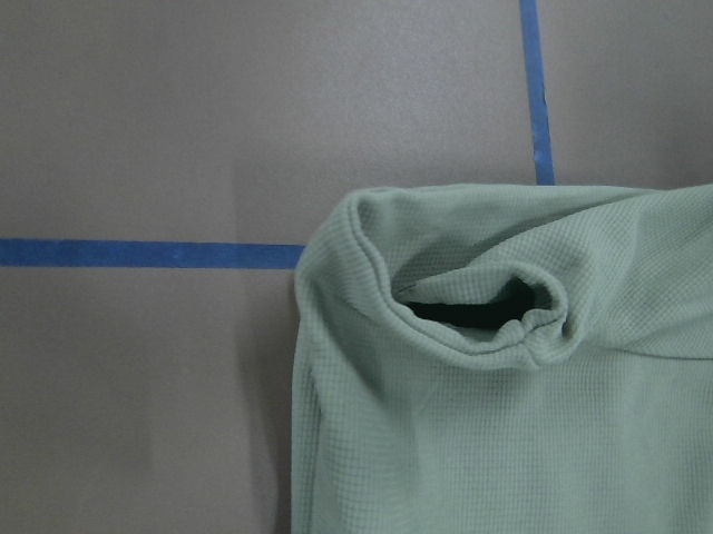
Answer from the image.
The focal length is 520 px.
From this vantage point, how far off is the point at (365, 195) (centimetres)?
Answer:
~17.4 centimetres
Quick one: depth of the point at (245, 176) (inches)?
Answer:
~8.2 inches
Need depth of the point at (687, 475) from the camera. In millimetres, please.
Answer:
~236 millimetres
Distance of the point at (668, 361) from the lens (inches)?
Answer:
~9.4 inches
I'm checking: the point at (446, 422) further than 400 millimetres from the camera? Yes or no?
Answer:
No
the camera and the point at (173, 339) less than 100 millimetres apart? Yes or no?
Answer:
No
